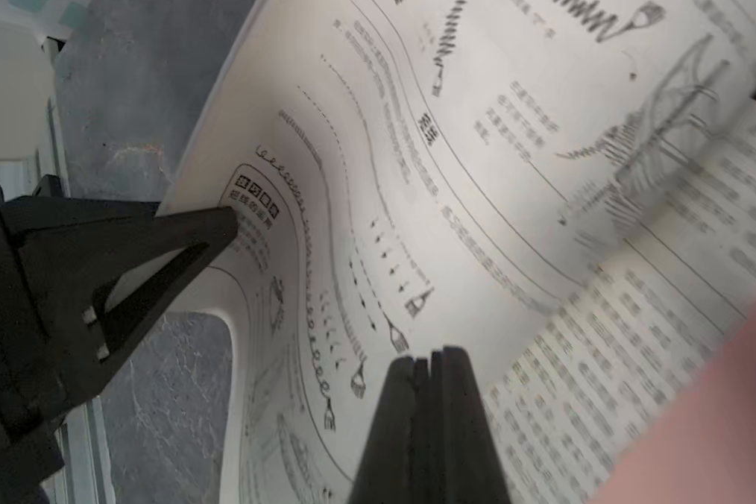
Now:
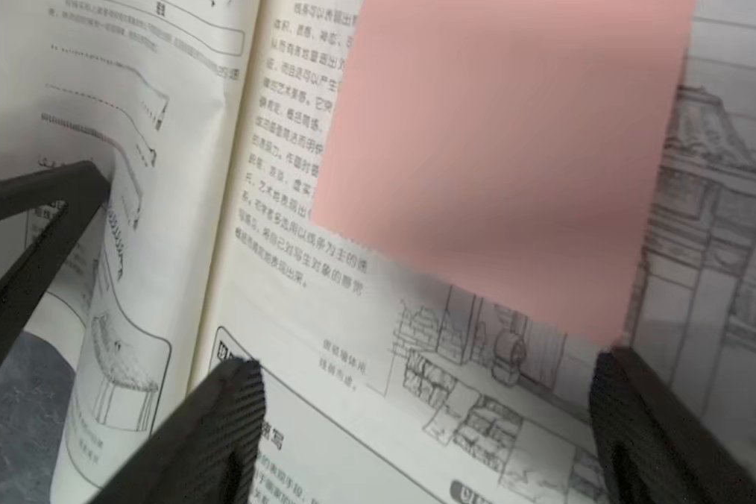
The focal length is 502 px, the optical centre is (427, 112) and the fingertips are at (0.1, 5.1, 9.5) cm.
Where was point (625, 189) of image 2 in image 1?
out of view
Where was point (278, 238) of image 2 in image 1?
[524, 470]
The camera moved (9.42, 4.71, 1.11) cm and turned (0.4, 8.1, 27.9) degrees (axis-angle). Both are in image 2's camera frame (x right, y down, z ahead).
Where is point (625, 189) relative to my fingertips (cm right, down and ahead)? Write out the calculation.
Match in image 1: out of view, so can't triangulate
Depth by eye ≈ 10.0 cm
Right of the camera = (x − centre x) × depth ÷ focal length = (625 − 427) × 10.0 ÷ 502 = 3.9 cm
Down from the camera = (y − centre y) × depth ÷ focal length = (189 − 112) × 10.0 ÷ 502 = 1.5 cm
Offset = (right, down, depth) − fingertips = (3.9, 1.5, 10.0) − (0.1, 5.1, 9.5) = (3.8, -3.6, 0.5) cm
Between the fingers? no
